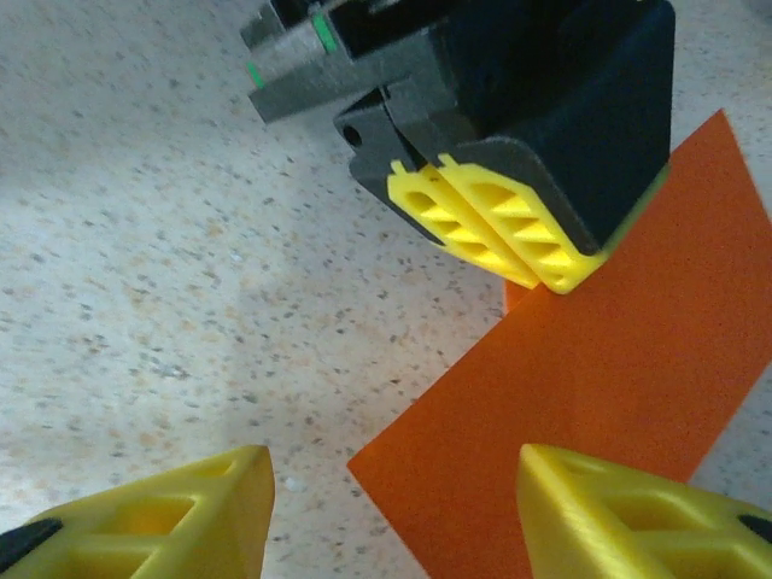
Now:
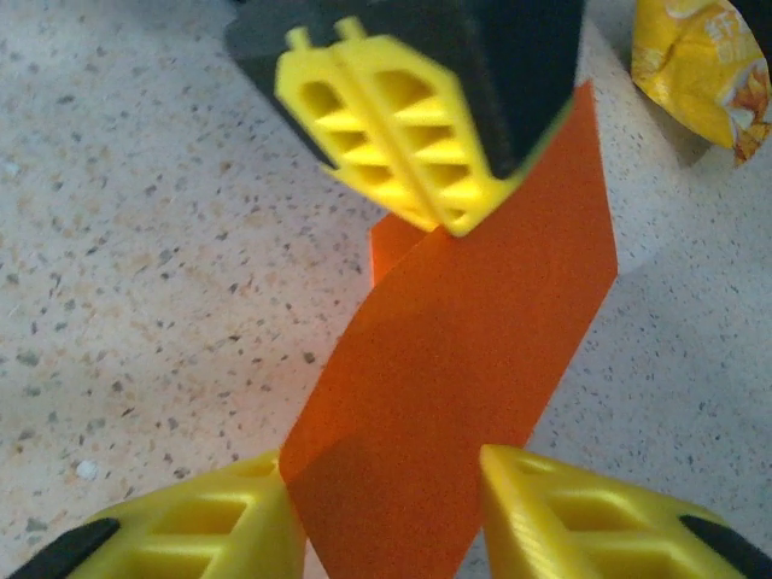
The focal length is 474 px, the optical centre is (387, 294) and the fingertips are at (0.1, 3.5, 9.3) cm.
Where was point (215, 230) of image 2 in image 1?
[377, 291]
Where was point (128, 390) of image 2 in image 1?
[317, 423]
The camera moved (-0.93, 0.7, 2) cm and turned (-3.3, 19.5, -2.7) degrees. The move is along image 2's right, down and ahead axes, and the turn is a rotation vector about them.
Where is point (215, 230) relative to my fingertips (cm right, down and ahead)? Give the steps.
In image 1: (377, 291)
Lens distortion: small
Without the rotation = (377, 291) rotated by (3.3, -19.5, 2.7) degrees = (208, 258)
Parallax in y = 258 - 230 = 28 px
Pixels from centre = 258 - 294 = -36 px
Depth = (focal length × move down - pixels from centre × move ahead) / parallax = (474 × 0.7 - (-36) × 2) / 28 = (331.8 - (-72)) / 28 = 403.8 / 28 = 14.4 cm
Right of the camera = (x - centre x) × depth / focal length = (215 - 387) × 14.4 / 474 = -5.2 cm
Down from the camera = (y - centre y) × depth / focal length = (230 - 294) × 14.4 / 474 = -1.9 cm
From the fingertips = (right, down, depth) - fingertips = (-5.2, -1.9, 14.4) - (0.1, 3.5, 9.3) = (-5.3, -5.4, 5.1) cm
Between the fingers? no
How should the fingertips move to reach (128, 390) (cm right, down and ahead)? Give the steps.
In image 1: (317, 423)
Lens distortion: small
Without the rotation = (317, 423) rotated by (3.3, -19.5, 2.7) degrees = (132, 400)
Parallax in y = 400 - 390 = 10 px
Pixels from centre = 400 - 294 = 106 px
Depth = (focal length × move down - pixels from centre × move ahead) / parallax = (474 × 0.7 - 106 × 2) / 10 = (331.8 - 212) / 10 = 119.8 / 10 = 12.0 cm
Right of the camera = (x - centre x) × depth / focal length = (128 - 387) × 12.0 / 474 = -6.6 cm
Down from the camera = (y - centre y) × depth / focal length = (390 - 294) × 12.0 / 474 = 2.4 cm
From the fingertips = (right, down, depth) - fingertips = (-6.6, 2.4, 12.0) - (0.1, 3.5, 9.3) = (-6.7, -1.1, 2.7) cm
Between the fingers? no
